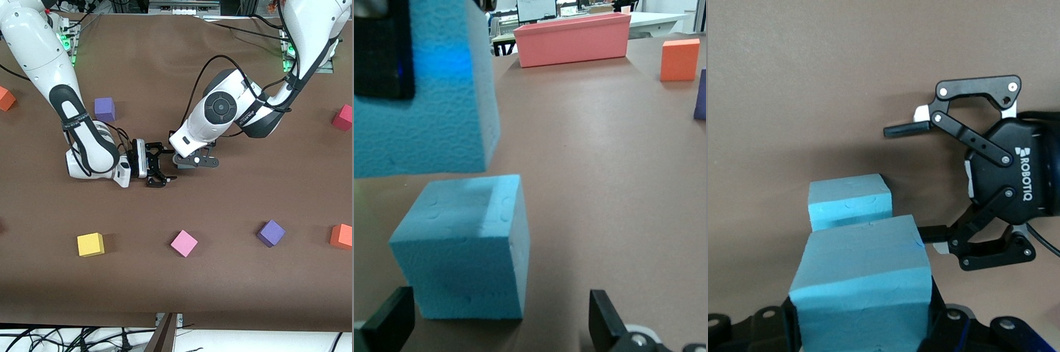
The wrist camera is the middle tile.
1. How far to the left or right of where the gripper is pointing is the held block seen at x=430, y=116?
Left: 2.5 cm
